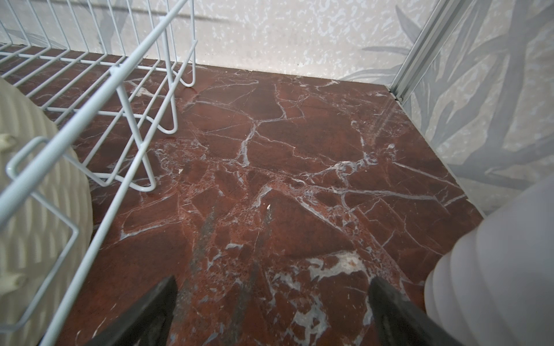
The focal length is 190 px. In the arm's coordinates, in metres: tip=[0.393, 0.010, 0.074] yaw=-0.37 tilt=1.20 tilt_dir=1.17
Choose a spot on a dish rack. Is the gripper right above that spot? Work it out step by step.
Dish rack: at (68, 135)
Going straight down, the gripper lands at: (262, 311)
Gap right in the image: about -0.083 m
Gap up in the image: about 0.032 m
Image right, in the arm's axes = (cos(yaw), sin(yaw)) = (cos(-0.37), sin(-0.37)) = (0.932, -0.362)
Image up, in the arm's axes = (-sin(yaw), cos(yaw)) = (0.362, 0.932)
Move = gap right * image right + gap up * image up = -0.083 * (0.932, -0.362) + 0.032 * (0.362, 0.932) = (-0.066, 0.060) m
Target = tip + move = (0.393, 0.010) + (-0.066, 0.060) = (0.327, 0.070) m
Distance to move = sqrt((-0.066)^2 + 0.060^2) = 0.089 m
Lined up (within 0.02 m)? 0.089 >= 0.02, so no
